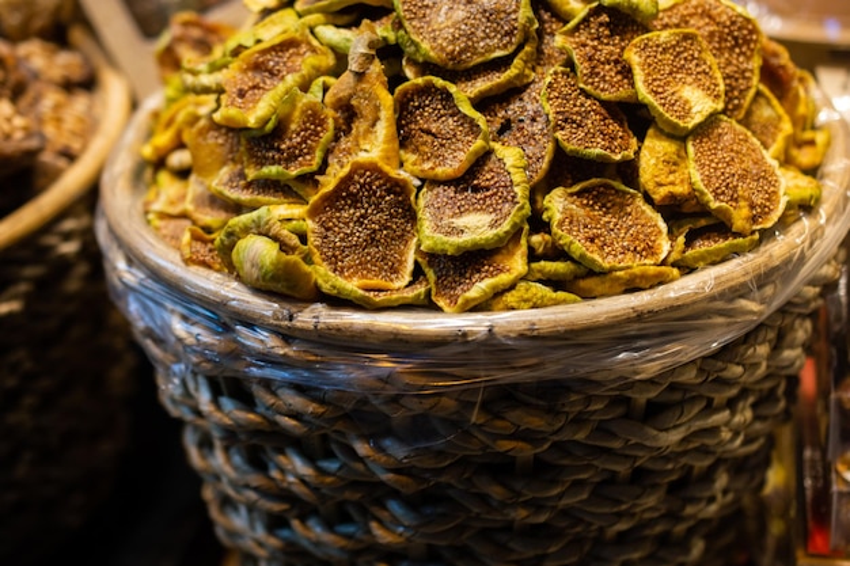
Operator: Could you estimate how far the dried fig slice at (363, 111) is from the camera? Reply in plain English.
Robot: The depth is 18.0 inches.
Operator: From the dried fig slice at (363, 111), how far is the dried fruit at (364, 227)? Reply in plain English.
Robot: Approximately 1.7 inches.
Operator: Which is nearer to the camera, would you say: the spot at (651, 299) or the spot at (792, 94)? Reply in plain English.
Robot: The spot at (651, 299) is in front.
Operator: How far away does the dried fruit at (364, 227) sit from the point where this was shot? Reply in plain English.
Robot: Close to 17.6 inches.
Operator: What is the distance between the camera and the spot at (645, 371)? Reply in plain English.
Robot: Somewhere near 16.9 inches.
